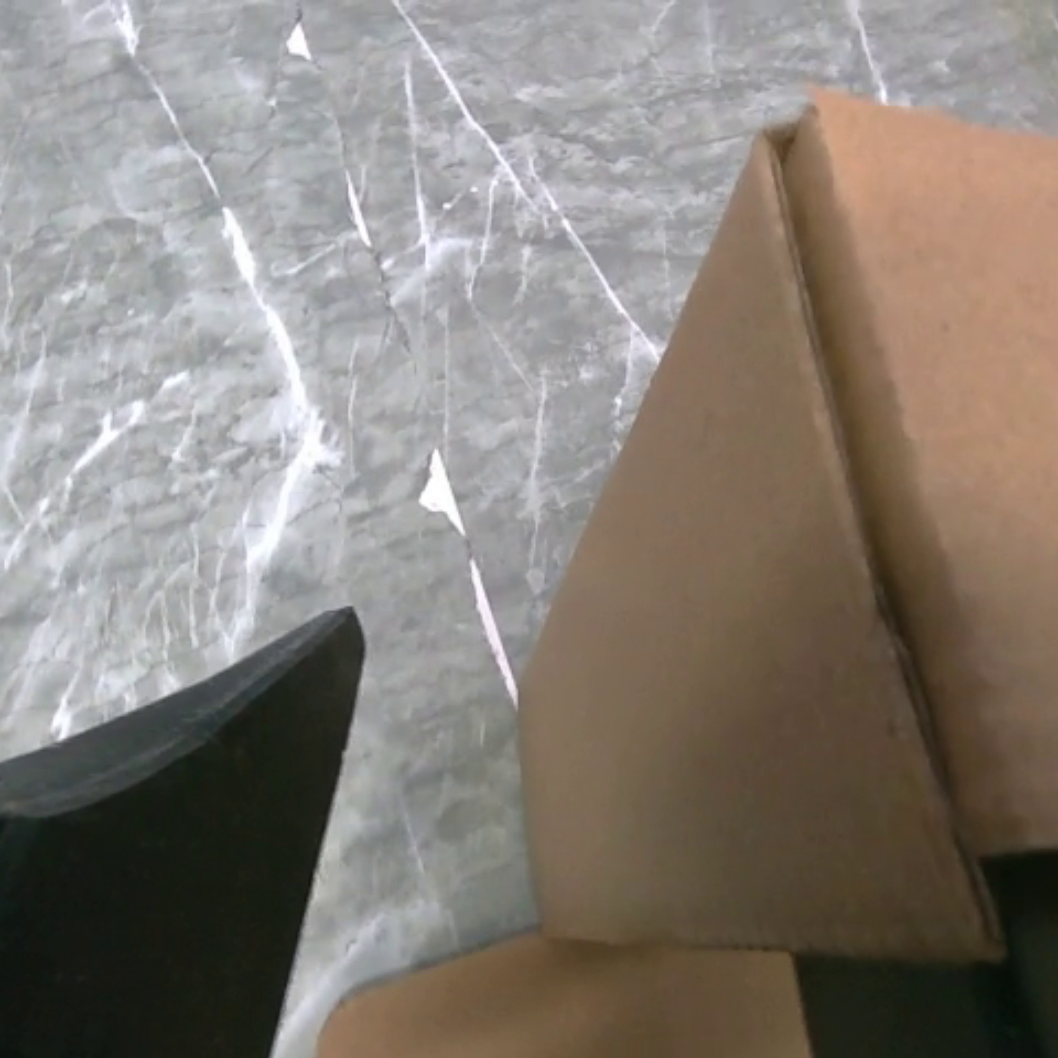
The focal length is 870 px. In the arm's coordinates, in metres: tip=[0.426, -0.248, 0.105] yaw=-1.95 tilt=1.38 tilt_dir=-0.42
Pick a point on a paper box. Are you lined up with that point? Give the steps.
Paper box: at (1028, 441)
Spot straight below the gripper: (497, 757)
Offset right in the image ≈ 0.021 m
Offset up in the image ≈ -0.018 m (measured in the arm's xy plane; from this camera angle, the point appears above the landing spot)
Image right, in the arm's axes = (cos(yaw), sin(yaw)) = (cos(-1.95), sin(-1.95)) = (-0.370, -0.929)
Image up, in the arm's axes = (-sin(yaw), cos(yaw)) = (0.929, -0.370)
Move = offset right · image right + offset up · image up = 0.021 · (-0.370, -0.929) + (-0.018) · (0.929, -0.370) = (-0.024, -0.013) m
New position = tip + move = (0.426, -0.248) + (-0.024, -0.013) = (0.402, -0.261) m
Distance to move = √((-0.024)² + (-0.013)²) = 0.027 m
Lined up (within 0.02 m)? 0.027 ≥ 0.02, so no
